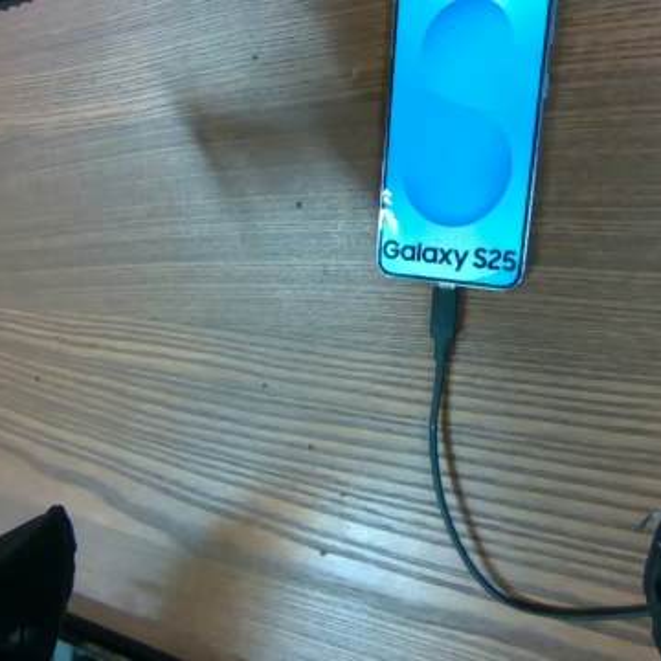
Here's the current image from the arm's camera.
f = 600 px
The side of the gripper that the phone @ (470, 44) is on is the right.
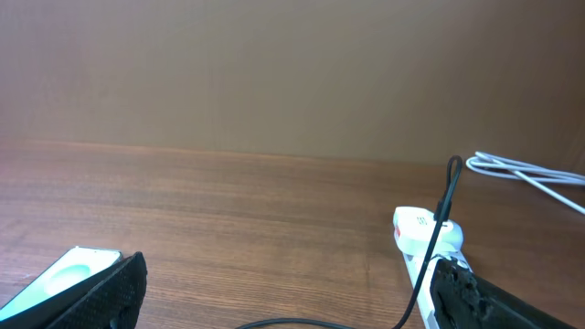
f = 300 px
The side of the gripper that the phone is on is the left.
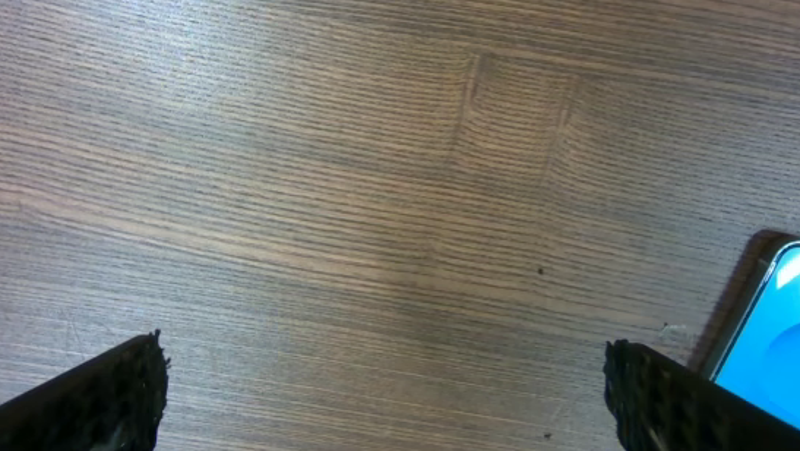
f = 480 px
The side of the gripper that the phone is on is the right.
